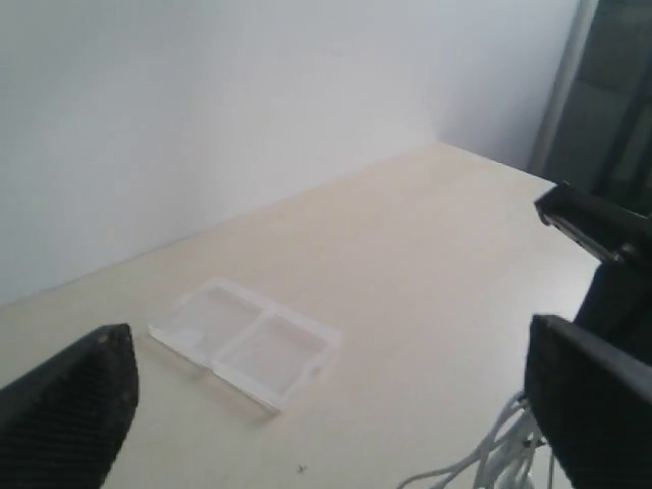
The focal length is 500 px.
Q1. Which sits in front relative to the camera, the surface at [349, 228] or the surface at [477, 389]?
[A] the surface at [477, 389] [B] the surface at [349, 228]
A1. A

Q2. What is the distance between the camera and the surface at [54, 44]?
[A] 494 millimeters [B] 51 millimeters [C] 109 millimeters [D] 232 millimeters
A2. A

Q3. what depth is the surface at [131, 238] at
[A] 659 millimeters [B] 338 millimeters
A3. A

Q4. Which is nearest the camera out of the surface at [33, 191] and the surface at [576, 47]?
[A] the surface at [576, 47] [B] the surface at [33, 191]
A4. B

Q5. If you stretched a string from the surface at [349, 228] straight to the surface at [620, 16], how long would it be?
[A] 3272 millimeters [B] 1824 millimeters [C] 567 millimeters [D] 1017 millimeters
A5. A

